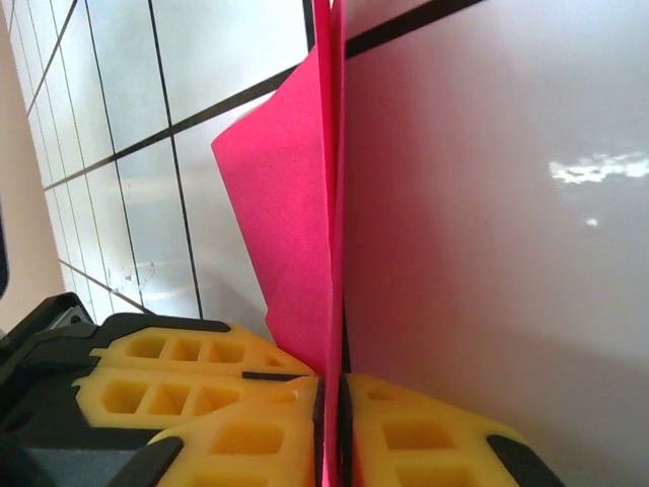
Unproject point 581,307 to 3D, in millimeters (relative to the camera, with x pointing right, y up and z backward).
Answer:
(41, -10, -63)

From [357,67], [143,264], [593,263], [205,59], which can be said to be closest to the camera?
[593,263]

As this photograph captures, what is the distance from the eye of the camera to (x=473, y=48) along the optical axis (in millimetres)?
69

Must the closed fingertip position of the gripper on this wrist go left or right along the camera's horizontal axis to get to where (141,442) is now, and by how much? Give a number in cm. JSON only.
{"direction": "left", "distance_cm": 4.3}

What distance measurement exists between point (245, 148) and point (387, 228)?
0.058 metres

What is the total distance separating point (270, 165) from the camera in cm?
11.7

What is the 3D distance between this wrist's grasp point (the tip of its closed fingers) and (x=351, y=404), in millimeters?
19

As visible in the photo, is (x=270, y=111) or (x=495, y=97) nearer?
(x=495, y=97)

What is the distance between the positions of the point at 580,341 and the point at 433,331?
29 millimetres

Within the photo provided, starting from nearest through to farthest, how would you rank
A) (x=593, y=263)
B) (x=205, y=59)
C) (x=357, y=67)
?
(x=593, y=263), (x=357, y=67), (x=205, y=59)

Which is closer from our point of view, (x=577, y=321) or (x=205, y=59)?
(x=577, y=321)

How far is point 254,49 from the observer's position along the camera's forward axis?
0.383 feet

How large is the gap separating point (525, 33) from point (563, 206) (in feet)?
0.091

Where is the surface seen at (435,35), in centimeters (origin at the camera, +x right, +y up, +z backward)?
(2.1, 3.9, -7.3)

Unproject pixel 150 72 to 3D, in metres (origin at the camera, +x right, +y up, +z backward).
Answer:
(-0.079, 0.079, -0.180)

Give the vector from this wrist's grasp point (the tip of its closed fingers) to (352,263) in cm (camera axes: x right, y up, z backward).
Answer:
(0.5, 3.0, -0.9)

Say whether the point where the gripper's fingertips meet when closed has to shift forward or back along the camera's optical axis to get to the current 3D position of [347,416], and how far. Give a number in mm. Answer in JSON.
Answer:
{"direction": "back", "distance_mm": 17}

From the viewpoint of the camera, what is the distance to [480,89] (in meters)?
0.069

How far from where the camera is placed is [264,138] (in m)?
0.117

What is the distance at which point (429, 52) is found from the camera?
0.246 ft

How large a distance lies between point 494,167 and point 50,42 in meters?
0.406

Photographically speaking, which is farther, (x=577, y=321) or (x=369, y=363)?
(x=369, y=363)

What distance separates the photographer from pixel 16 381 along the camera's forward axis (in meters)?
0.108

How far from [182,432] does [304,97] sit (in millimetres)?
78

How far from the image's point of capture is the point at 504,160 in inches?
2.69

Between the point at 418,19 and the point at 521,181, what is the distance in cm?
3.6

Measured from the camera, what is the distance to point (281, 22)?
105mm
